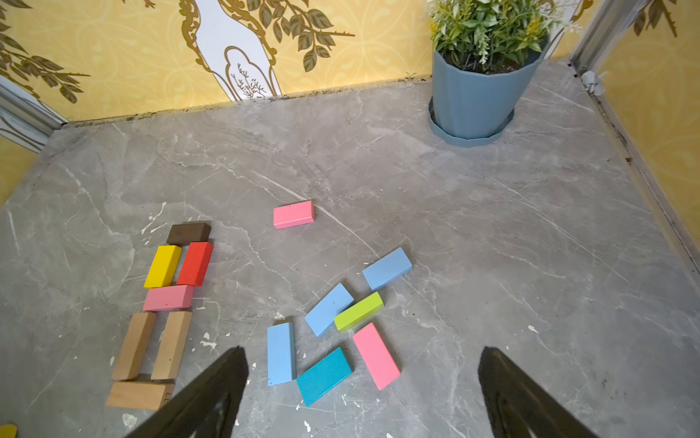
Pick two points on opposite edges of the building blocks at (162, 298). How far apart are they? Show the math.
True size: about 6.8 cm
Edges: (145, 300), (192, 296)
Apparent size = sqrt((192 - 145)^2 + (300 - 296)^2) = 47 px
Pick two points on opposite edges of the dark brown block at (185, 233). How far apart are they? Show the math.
True size: about 6.7 cm
Edges: (168, 237), (211, 229)
Apparent size = sqrt((211 - 168)^2 + (237 - 229)^2) = 44 px
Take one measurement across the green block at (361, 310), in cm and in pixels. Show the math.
True size: about 6.3 cm
Edges: (336, 327), (381, 298)
Apparent size = sqrt((381 - 336)^2 + (327 - 298)^2) = 54 px
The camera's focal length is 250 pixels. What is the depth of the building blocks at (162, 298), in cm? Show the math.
Distance = focal length * true size / apparent size = 250 * 6.8 / 47 = 36.2 cm
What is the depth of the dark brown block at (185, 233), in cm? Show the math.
Distance = focal length * true size / apparent size = 250 * 6.7 / 44 = 38.1 cm
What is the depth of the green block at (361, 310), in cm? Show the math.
Distance = focal length * true size / apparent size = 250 * 6.3 / 54 = 29.2 cm
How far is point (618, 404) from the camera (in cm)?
25.3
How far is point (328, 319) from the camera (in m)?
0.309
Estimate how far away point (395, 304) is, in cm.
32.0
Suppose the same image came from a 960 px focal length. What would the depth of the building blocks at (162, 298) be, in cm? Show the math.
Distance = focal length * true size / apparent size = 960 * 6.8 / 47 = 138.9 cm
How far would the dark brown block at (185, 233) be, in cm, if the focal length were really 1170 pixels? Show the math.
Distance = focal length * true size / apparent size = 1170 * 6.7 / 44 = 178.2 cm
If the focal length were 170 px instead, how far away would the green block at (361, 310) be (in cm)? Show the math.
Distance = focal length * true size / apparent size = 170 * 6.3 / 54 = 19.8 cm
